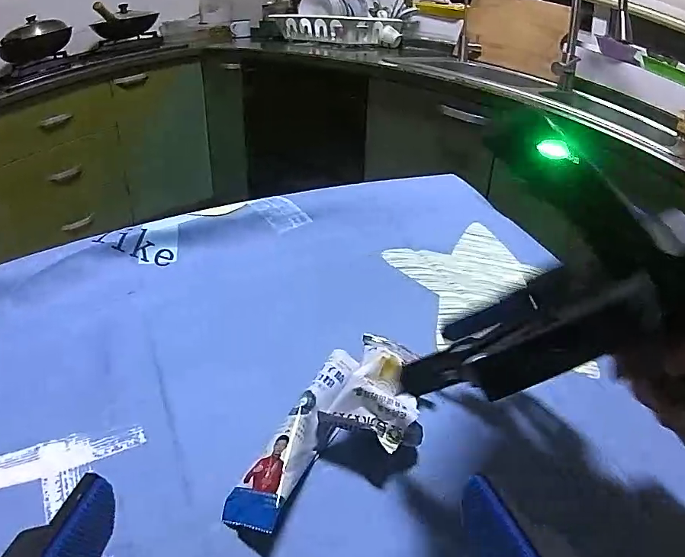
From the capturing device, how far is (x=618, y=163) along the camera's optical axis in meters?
0.80

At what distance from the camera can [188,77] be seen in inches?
66.48

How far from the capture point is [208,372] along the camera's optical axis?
0.31m

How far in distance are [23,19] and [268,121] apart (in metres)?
1.26

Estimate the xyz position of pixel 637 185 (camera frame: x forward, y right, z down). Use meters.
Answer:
(0.788, 0.587, -0.207)

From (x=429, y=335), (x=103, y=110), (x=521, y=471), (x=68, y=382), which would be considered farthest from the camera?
(x=103, y=110)

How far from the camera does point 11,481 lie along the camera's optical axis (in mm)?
219

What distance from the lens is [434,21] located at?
154.1 cm

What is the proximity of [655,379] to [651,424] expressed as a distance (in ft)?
0.53

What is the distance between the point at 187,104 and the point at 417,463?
181.9cm

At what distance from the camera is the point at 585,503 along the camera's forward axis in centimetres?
24.0

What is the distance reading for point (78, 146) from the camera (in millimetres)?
1491

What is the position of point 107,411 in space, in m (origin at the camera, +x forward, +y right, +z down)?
(0.276, -0.157, 0.086)

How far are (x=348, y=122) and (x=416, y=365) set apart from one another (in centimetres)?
118.4

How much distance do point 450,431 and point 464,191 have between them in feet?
1.18

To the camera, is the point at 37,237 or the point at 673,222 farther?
the point at 37,237

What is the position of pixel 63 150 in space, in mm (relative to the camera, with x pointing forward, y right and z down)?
(1451, -985, -508)

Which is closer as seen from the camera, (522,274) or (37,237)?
(522,274)

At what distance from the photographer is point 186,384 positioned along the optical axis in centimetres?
30.3

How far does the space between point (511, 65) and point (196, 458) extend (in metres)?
1.49

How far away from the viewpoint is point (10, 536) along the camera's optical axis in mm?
188

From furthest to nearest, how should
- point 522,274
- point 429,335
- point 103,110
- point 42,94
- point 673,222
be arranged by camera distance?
1. point 103,110
2. point 42,94
3. point 522,274
4. point 429,335
5. point 673,222

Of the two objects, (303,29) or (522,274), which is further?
(303,29)
